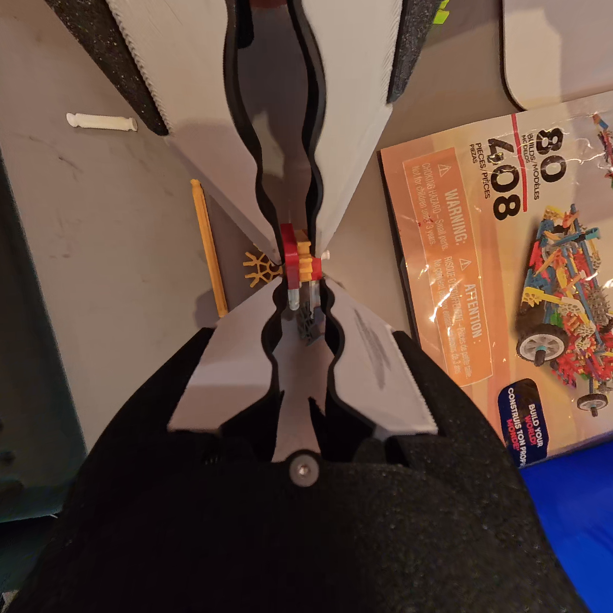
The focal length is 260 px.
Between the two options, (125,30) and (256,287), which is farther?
(256,287)

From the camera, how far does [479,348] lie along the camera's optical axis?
169mm

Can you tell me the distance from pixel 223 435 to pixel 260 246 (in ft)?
0.254

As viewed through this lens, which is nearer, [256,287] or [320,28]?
[320,28]

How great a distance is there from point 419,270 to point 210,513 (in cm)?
15.7

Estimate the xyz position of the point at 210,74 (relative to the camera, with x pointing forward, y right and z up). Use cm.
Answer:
(6.3, -2.4, 5.7)

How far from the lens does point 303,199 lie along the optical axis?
161 millimetres

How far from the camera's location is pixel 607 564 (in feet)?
0.453

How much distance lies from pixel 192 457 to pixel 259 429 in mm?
19

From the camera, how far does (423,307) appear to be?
0.166 meters

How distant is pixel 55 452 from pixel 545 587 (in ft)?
0.755

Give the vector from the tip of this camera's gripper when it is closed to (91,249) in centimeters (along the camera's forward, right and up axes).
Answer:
(0.2, -12.9, 2.0)

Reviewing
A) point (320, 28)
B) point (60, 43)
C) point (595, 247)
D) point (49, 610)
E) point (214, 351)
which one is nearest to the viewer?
point (49, 610)

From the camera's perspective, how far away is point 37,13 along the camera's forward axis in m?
0.133

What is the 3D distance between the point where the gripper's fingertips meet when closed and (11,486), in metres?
0.214

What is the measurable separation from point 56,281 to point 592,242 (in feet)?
1.136

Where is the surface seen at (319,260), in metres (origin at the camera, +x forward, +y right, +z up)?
(0.129, 0.007, 0.023)

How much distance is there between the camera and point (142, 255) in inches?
6.20

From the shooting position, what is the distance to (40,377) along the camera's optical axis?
0.502 ft

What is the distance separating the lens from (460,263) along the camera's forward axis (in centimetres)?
16.0

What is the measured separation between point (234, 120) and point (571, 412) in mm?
274

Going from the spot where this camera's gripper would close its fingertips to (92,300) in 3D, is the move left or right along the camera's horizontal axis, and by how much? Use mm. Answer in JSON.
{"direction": "left", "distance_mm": 133}

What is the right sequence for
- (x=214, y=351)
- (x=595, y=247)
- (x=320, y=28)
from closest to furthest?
(x=320, y=28) < (x=214, y=351) < (x=595, y=247)

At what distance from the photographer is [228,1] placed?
55 millimetres

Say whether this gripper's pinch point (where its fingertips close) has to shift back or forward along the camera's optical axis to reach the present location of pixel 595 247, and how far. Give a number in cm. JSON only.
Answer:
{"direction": "forward", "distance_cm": 2.3}

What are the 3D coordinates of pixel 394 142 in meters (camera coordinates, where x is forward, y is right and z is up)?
(0.160, 0.055, 0.102)

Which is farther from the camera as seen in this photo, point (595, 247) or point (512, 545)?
point (595, 247)
